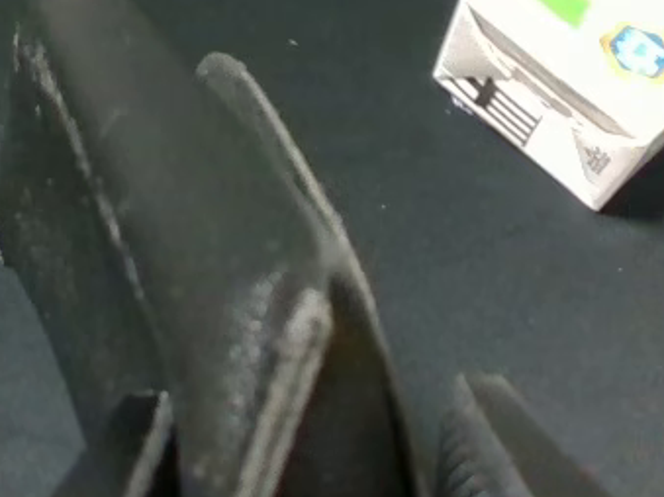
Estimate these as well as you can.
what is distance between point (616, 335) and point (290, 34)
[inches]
5.2 in.

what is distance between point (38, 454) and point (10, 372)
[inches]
0.9 in.

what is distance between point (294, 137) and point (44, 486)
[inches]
4.8 in.

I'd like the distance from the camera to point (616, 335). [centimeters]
33.0 cm.

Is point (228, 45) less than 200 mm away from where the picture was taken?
No.

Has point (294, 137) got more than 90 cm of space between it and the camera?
No.

